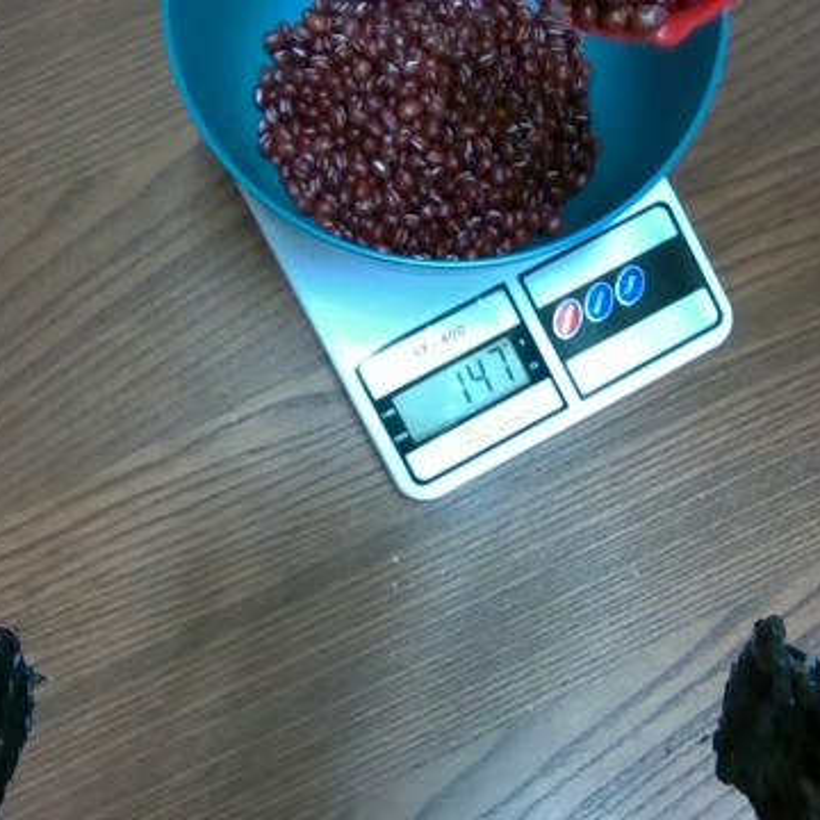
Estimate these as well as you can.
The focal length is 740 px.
the blue bowl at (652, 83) along-axis offset from fingertips (centimeters) = 20.2
the white scale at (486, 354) forward distance from tips along the gripper's pointing direction (centimeters) = 20.0
the white scale lateral position vs fingertips (centimeters; use signs: + is right) = +3.8
fingertip line-up move for the blue bowl (centimeters; count right and down as positive) = (+8.9, -6.3)
